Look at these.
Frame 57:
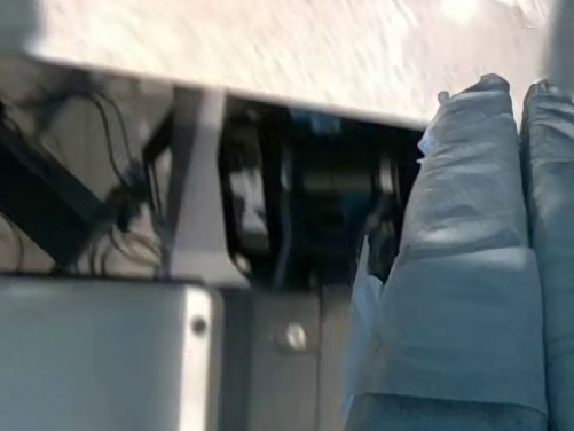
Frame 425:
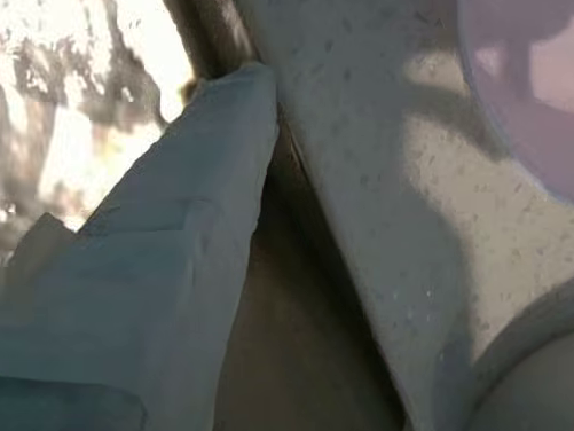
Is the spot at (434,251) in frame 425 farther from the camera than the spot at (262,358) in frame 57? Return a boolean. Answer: false
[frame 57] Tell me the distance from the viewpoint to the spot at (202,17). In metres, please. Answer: 0.386 m
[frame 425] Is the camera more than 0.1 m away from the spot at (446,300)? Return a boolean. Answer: true
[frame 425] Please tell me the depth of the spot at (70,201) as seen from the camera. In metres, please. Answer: 0.418 m
